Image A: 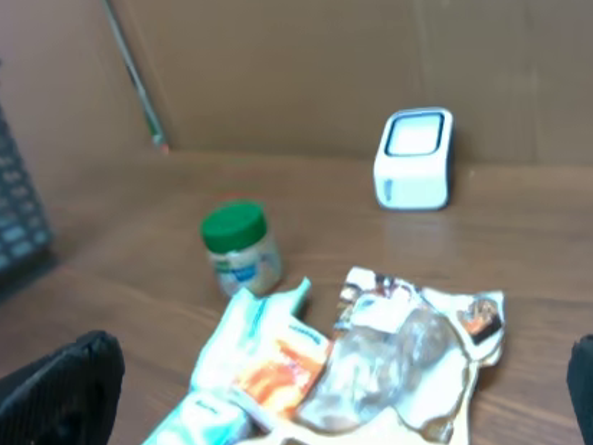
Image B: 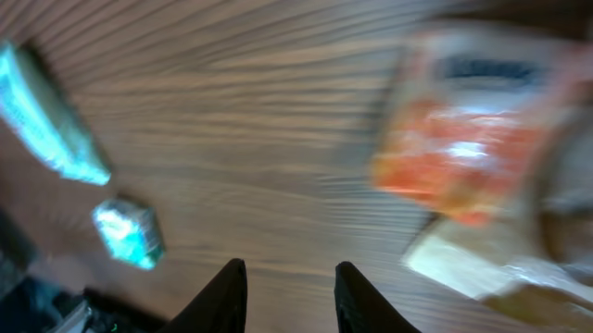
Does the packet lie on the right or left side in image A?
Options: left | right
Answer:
left
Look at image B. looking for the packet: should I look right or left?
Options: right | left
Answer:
right
